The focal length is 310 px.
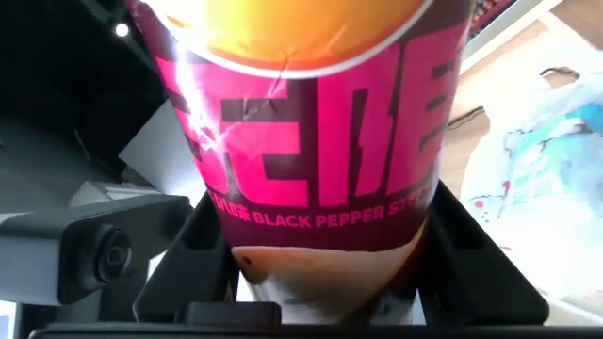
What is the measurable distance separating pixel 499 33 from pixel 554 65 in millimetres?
149

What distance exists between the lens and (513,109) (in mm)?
498

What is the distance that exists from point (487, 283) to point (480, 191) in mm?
449

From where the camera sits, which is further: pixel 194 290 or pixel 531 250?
pixel 531 250

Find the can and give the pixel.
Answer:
[320,140]

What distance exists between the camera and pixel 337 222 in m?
0.064

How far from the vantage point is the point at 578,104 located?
41.9 cm

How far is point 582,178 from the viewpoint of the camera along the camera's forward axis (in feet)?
1.059

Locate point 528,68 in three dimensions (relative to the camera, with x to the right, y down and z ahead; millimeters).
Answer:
(345, -154, 469)

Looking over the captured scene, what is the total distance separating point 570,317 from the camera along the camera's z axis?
15.37 inches

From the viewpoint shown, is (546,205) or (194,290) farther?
(546,205)

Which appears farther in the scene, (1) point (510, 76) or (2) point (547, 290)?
(1) point (510, 76)

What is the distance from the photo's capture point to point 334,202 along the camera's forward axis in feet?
0.199

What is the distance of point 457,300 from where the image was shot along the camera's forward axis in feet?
0.229

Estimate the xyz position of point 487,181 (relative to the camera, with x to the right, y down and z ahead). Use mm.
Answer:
(281, 18, 465)

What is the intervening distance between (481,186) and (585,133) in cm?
13.4

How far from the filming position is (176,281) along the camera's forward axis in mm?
70

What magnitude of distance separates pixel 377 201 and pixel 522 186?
16.10 inches
